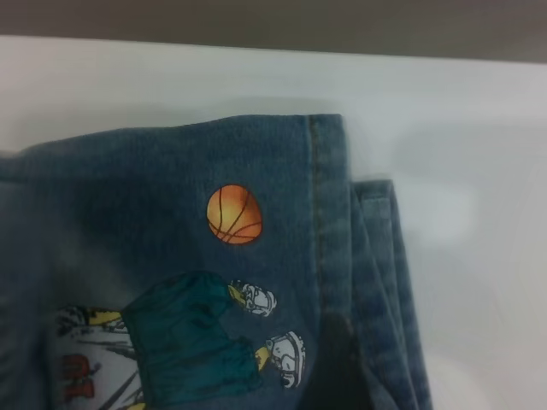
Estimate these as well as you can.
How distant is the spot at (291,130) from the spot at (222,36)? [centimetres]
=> 7.5 centimeters
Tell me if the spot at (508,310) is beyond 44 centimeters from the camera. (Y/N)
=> N
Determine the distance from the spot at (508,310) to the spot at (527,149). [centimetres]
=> 8.7 centimeters
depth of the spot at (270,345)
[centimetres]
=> 27.2 centimeters
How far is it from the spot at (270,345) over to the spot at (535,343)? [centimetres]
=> 14.1 centimeters
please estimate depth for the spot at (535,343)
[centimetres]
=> 27.9 centimeters
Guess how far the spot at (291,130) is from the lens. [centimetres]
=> 28.5 centimeters
